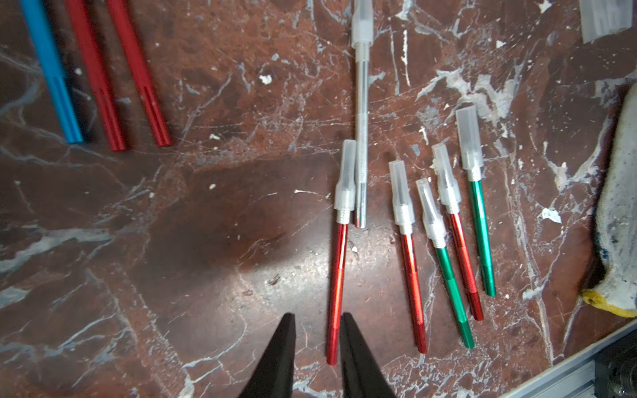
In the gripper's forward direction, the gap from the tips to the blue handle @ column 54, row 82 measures 4.9 centimeters.
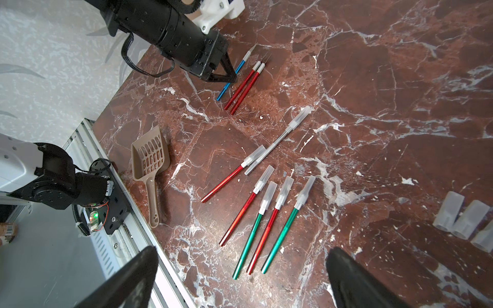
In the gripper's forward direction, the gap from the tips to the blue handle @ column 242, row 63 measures 35.2 centimeters.
